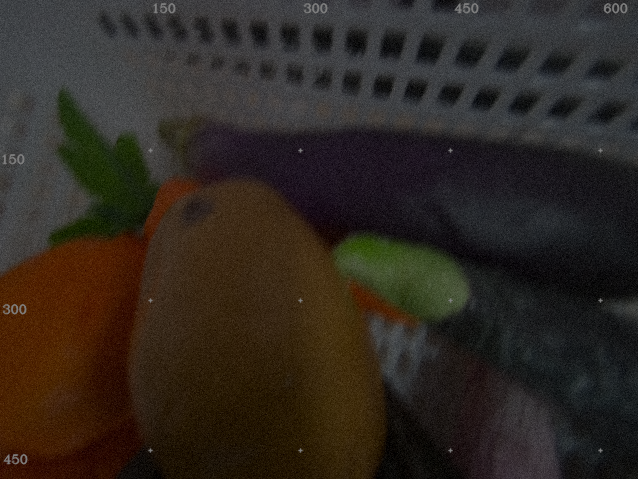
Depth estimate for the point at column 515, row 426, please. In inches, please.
3.9
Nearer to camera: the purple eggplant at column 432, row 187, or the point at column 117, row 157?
purple eggplant at column 432, row 187
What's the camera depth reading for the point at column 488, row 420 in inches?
4.0
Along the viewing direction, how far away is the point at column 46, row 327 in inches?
2.8
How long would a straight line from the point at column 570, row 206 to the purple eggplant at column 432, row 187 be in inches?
1.4
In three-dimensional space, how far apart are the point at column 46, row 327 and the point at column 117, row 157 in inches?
3.0
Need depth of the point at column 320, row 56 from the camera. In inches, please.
3.4
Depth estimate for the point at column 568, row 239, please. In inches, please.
3.2
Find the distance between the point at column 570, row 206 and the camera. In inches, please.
3.2
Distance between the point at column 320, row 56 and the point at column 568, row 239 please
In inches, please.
3.4
